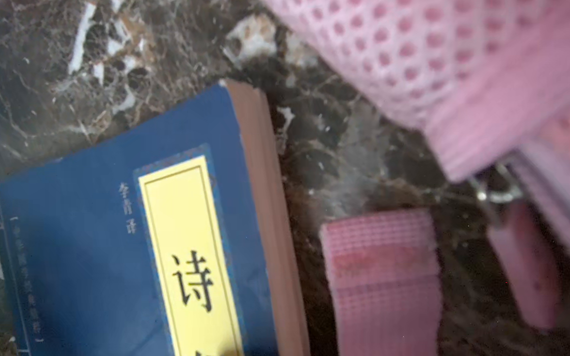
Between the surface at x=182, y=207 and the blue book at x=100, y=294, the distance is 2.0in.
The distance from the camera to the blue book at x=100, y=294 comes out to 4.4in.
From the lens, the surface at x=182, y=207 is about 3.6in away.
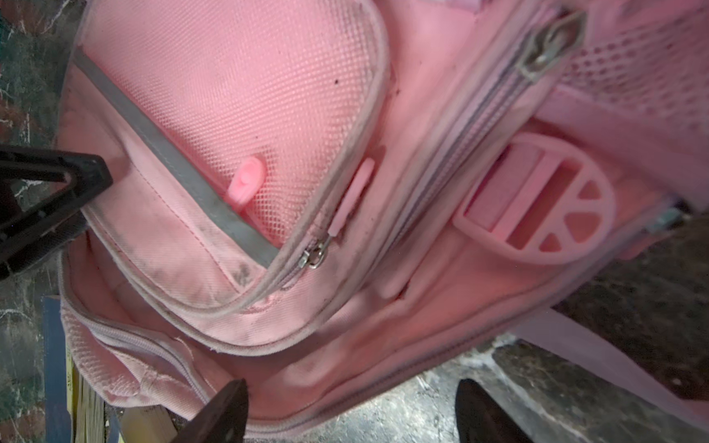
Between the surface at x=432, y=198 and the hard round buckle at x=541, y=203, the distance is 1.2in.
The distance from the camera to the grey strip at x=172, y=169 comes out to 5.2in.
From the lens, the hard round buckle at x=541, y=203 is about 3.2in away.
